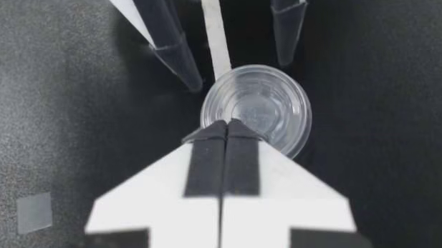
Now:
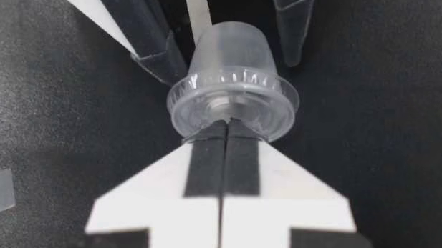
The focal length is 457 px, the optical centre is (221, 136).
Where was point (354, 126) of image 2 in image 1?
[350, 170]
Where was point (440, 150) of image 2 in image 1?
[421, 194]
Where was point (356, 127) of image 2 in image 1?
[351, 171]
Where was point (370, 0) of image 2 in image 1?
[366, 66]
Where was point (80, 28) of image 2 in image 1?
[118, 74]
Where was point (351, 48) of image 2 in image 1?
[349, 104]
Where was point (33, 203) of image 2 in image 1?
[68, 223]
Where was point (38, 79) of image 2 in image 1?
[79, 115]
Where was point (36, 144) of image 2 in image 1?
[73, 171]
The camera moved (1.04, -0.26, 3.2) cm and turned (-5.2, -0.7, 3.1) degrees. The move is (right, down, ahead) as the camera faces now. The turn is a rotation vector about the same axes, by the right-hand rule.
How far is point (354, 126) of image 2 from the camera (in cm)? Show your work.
Match in image 1: (350, 170)
Lens distortion: small
Corrected for the turn = (350, 170) rotated by (5.2, 0.7, -3.1) degrees = (356, 121)
Shift in y = 121 - 126 = -5 px, too small to triangulate
Estimated depth: about 17.5 cm
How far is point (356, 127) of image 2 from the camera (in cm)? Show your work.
Match in image 1: (351, 171)
Lens distortion: small
Corrected for the turn = (351, 171) rotated by (5.2, 0.7, -3.1) degrees = (357, 122)
Shift in y = 122 - 127 = -5 px, too small to triangulate
Estimated depth: about 17.5 cm
